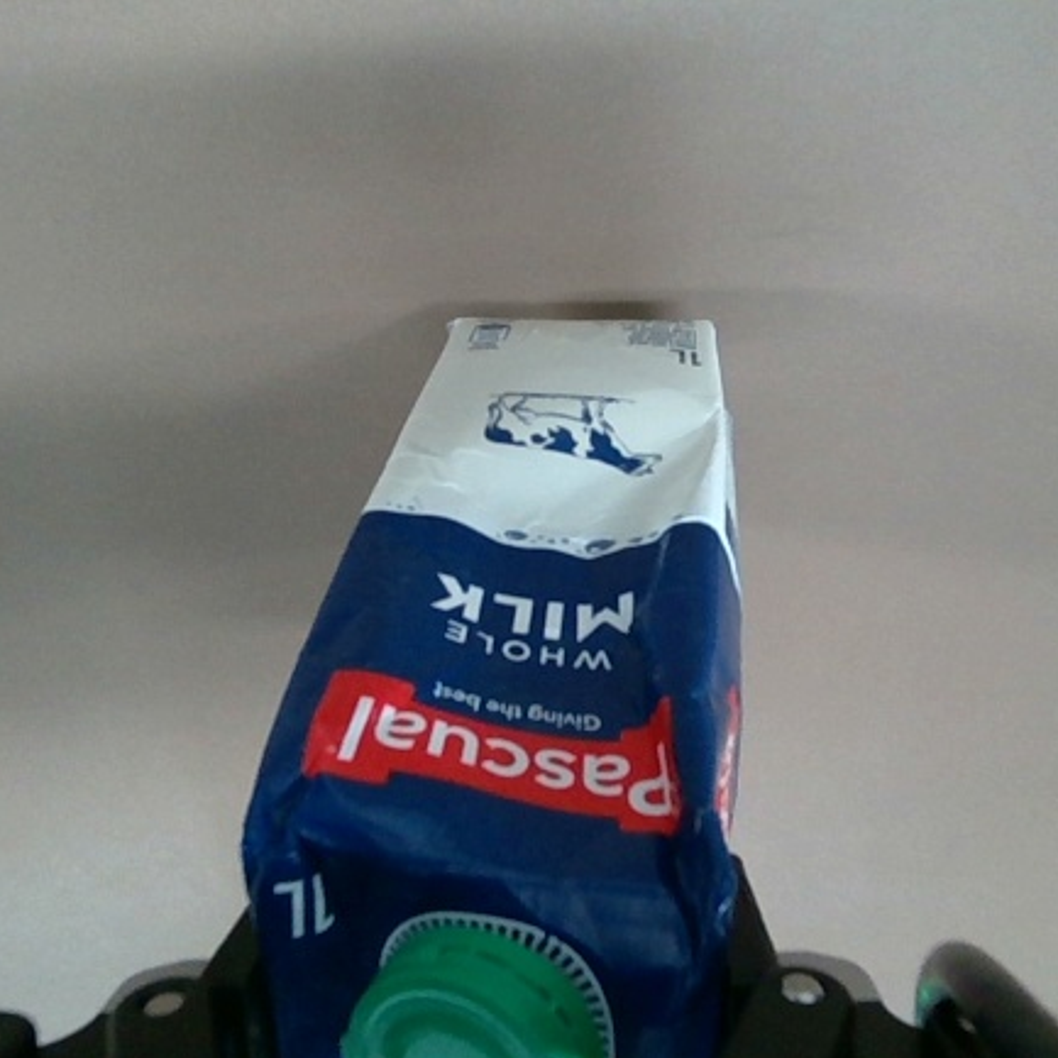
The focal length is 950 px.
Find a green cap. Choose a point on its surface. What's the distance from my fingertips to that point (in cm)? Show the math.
Where the fingertips would meet: pixel (508, 893), depth ≈ 16.4 cm
Green cap: pixel (475, 1034), depth ≈ 10.9 cm
Forward = object depth − fingertip depth = 10.9 − 16.4 = -5.5 cm
Right of the fingertips ≈ 0.0 cm
Down from the fingertips ≈ -0.4 cm
Distance = √(forward² + right² + down²) = √((-5.5)² + 0.0² + (-0.4)²) = 5.5 cm
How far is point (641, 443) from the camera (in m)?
0.206
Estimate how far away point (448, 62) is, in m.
0.267
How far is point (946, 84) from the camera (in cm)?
26.6
